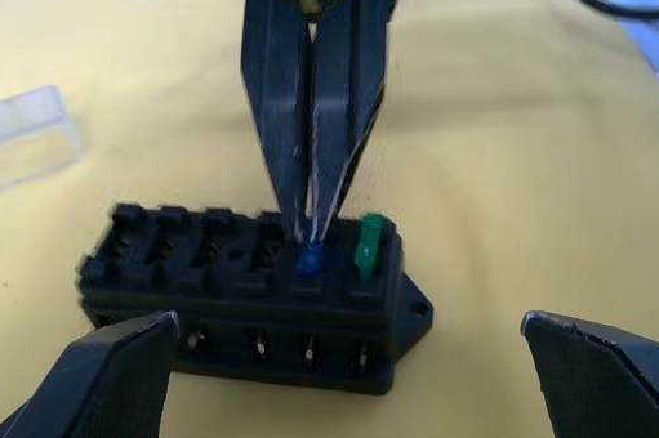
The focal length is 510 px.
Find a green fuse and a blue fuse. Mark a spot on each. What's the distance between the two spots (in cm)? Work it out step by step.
Green fuse: pixel (369, 242), depth ~ 12.9 cm
Blue fuse: pixel (308, 260), depth ~ 13.2 cm
Offset in the image plane ~ 1.6 cm
Depth offset = 13.2 - 12.9 = 0.3 cm
Straight-line distance = sqrt(offset in the image plane**2 + depth offset**2) = sqrt(1.6**2 + 0.3**2) = 1.6 cm
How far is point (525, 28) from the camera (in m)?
0.251
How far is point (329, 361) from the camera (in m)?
0.141
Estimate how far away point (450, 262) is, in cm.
16.4
